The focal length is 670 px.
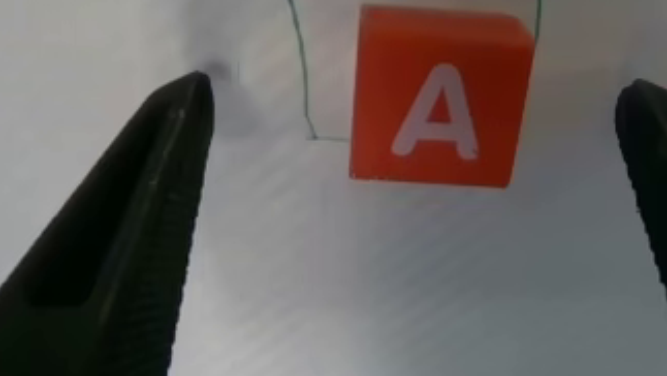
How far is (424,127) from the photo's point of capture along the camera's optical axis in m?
0.116

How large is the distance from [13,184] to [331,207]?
0.068 m

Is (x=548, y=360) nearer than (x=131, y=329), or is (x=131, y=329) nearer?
(x=131, y=329)

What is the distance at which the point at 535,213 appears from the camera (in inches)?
5.63

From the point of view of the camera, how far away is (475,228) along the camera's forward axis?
14.5 centimetres

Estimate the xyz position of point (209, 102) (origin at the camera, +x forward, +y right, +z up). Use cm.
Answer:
(12.8, -2.4, 1.7)

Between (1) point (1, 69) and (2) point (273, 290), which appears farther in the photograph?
(2) point (273, 290)

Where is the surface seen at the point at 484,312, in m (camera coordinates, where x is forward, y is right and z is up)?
(0.157, 0.035, -0.029)

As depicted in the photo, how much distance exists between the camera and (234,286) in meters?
0.156

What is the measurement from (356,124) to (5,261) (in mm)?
91

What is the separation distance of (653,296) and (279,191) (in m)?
0.089

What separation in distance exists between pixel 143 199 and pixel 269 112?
0.153 ft

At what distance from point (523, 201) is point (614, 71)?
0.033 meters

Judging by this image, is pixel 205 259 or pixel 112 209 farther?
pixel 205 259

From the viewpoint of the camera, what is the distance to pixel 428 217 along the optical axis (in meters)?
0.145

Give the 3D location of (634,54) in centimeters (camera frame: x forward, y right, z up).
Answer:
(12.4, 5.8, 2.6)

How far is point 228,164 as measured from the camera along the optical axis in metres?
0.140

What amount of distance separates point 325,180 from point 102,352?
0.072 m

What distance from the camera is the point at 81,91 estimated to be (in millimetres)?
133

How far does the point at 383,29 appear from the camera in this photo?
0.358ft

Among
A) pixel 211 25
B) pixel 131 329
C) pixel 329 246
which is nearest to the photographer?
pixel 131 329

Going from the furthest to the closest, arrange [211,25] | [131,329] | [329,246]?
[329,246]
[211,25]
[131,329]

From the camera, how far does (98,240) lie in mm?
91
